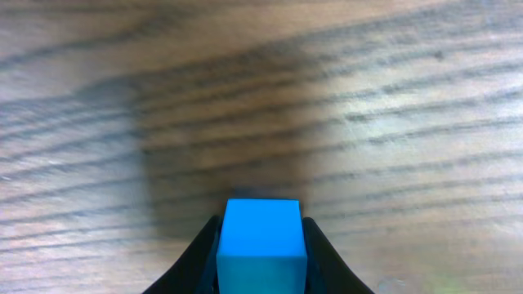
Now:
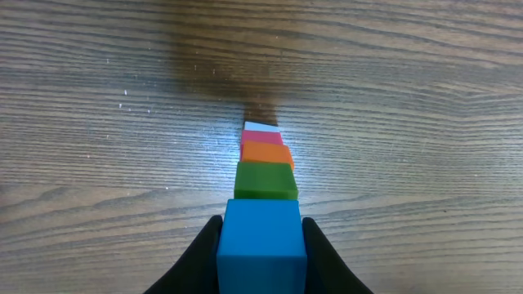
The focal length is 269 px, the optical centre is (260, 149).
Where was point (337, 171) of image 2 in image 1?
out of view
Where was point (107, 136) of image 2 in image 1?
out of view
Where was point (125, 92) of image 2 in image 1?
out of view
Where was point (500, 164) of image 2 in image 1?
out of view
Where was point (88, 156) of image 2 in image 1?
out of view
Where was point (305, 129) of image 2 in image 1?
out of view
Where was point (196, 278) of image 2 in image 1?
on the gripper
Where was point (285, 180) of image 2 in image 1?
moved
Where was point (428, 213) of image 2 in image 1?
[382, 72]
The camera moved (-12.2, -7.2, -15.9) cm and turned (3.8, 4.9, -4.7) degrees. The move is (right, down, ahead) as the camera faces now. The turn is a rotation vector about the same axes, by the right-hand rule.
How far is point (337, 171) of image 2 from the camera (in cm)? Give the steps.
Same point in image 1: out of view, so can't triangulate
Estimated depth ≈ 22.1 cm
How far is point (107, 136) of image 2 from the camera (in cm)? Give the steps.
Same point in image 1: out of view, so can't triangulate
Estimated depth ≈ 20.3 cm
